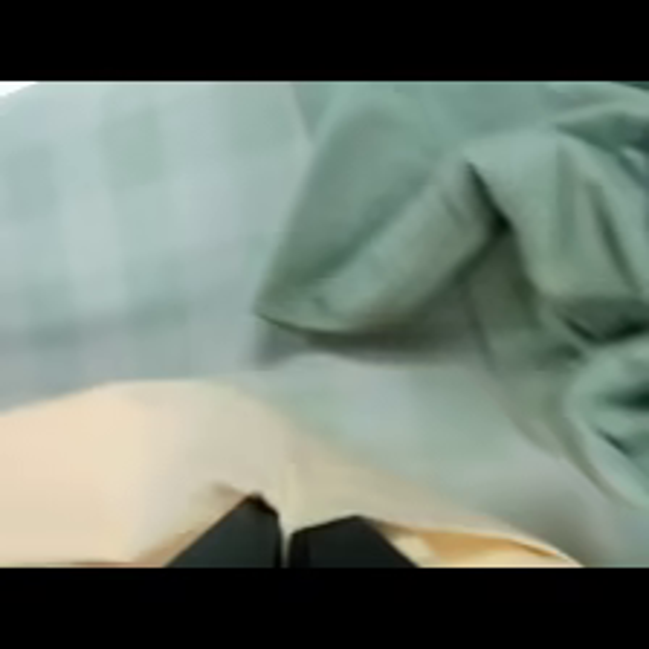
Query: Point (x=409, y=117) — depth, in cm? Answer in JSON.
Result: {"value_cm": 31.0}
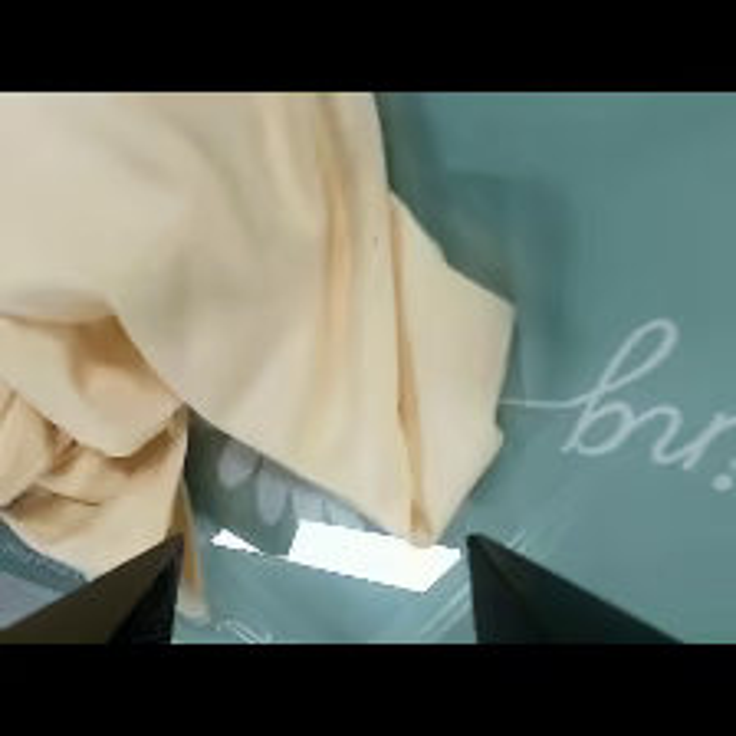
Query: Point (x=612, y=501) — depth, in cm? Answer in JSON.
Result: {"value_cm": 19.7}
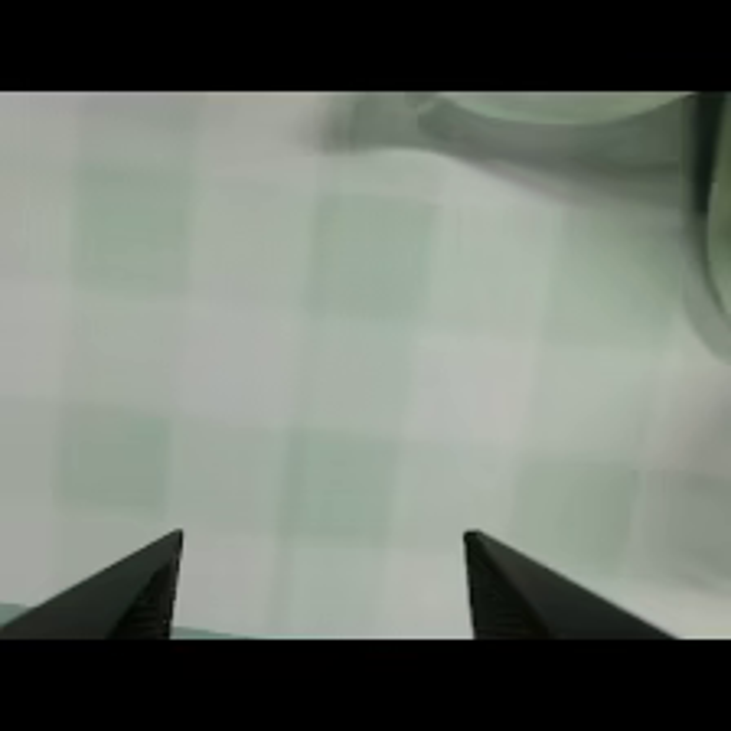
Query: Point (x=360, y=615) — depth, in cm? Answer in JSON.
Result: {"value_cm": 27.0}
